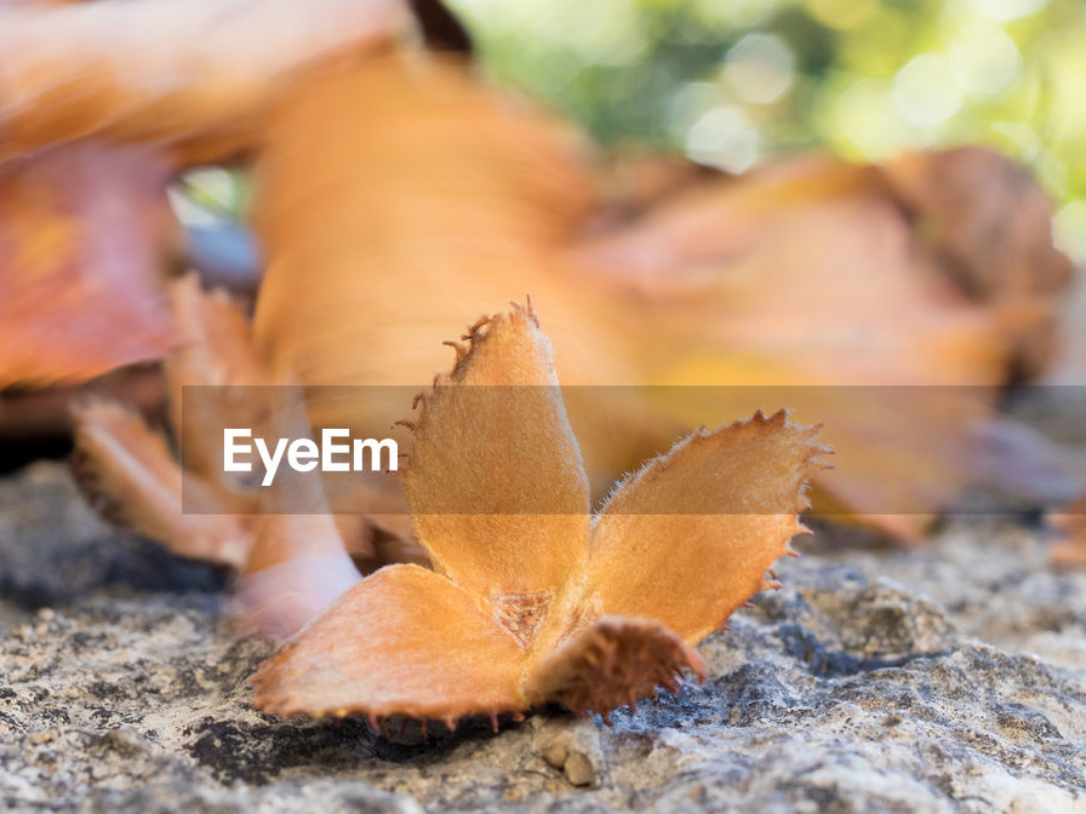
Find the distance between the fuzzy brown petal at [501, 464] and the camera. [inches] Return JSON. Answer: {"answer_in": 4.4}
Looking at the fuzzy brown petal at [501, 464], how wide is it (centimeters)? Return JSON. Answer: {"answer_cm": 1.2}
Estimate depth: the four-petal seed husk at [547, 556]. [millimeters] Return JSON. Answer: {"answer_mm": 113}
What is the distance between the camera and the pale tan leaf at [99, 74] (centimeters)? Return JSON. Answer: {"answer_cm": 14.9}
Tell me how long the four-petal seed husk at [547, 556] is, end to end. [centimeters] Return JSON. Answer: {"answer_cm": 4.1}
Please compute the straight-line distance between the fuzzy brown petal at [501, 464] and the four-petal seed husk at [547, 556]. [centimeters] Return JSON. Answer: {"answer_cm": 0.7}
